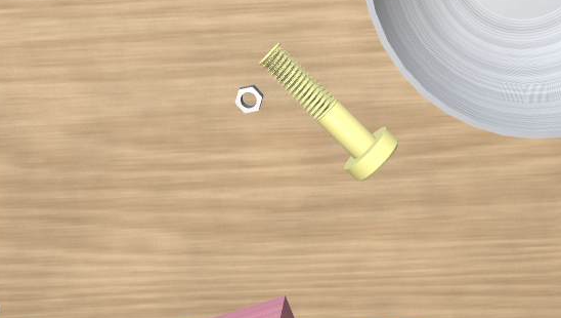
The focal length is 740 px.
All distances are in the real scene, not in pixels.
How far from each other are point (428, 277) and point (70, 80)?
22.4 cm

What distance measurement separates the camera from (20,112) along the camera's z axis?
41.1 centimetres

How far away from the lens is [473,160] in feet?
1.285

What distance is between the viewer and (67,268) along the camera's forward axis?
43.4cm

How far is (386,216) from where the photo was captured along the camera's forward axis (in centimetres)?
40.6

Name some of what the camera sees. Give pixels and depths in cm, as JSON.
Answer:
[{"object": "nut", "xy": [243, 105], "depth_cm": 39.1}, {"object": "bowl", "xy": [548, 22], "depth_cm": 36.3}, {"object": "bolt", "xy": [334, 117], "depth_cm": 37.0}]

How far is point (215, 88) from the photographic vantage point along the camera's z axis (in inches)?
15.60

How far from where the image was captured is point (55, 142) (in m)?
0.414

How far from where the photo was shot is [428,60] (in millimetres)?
347

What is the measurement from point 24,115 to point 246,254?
0.142m

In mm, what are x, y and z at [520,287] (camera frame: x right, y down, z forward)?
(137, 73, 409)

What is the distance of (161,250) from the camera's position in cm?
42.5

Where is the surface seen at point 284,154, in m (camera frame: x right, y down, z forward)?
(0.002, -0.002, 0.402)
